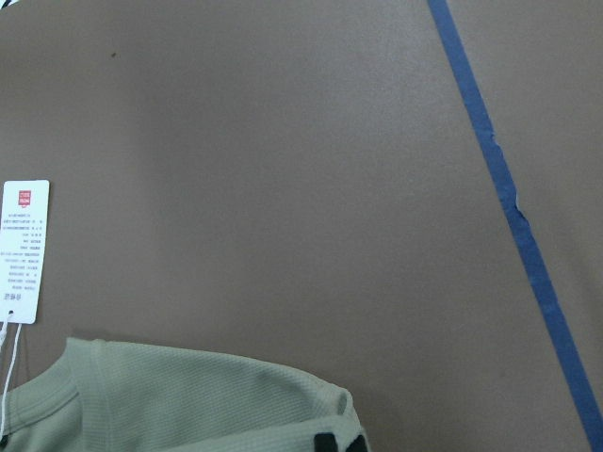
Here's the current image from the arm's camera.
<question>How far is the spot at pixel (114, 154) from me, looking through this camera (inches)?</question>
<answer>11.9 inches</answer>
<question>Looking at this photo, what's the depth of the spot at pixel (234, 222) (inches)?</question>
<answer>10.9 inches</answer>
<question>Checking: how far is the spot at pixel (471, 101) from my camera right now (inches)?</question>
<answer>10.0 inches</answer>
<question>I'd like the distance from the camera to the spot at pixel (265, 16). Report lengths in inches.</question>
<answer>11.4 inches</answer>
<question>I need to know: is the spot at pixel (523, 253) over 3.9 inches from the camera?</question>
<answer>Yes</answer>
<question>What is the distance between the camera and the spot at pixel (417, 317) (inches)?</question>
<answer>9.7 inches</answer>
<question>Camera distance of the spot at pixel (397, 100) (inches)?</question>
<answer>10.4 inches</answer>
